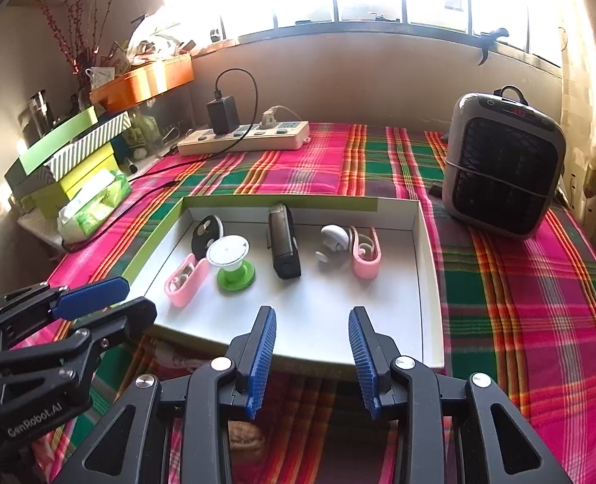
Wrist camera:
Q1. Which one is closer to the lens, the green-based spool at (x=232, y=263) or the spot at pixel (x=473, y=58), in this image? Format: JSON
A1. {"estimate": "green-based spool at (x=232, y=263)"}

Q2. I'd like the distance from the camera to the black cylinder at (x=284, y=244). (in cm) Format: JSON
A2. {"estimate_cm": 19.8}

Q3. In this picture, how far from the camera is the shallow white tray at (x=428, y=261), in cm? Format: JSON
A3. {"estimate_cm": 16.5}

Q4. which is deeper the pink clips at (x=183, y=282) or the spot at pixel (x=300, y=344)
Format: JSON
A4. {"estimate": "pink clips at (x=183, y=282)"}

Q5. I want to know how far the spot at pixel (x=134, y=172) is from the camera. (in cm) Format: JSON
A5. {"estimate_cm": 45.9}

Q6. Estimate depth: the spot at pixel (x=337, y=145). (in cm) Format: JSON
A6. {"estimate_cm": 39.8}

